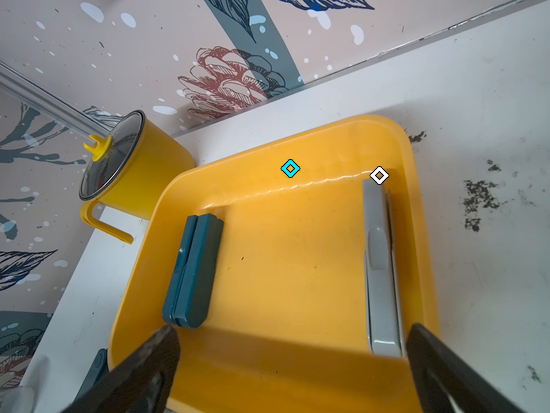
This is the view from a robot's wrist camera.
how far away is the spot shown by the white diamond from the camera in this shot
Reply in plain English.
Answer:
The camera is separated from the spot shown by the white diamond by 24.8 centimetres.
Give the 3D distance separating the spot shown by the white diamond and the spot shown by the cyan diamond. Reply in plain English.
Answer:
The segment joining the spot shown by the white diamond and the spot shown by the cyan diamond has a length of 10.8 centimetres.
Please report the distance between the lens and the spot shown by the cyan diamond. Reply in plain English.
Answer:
The distance from the camera to the spot shown by the cyan diamond is 29.6 centimetres.
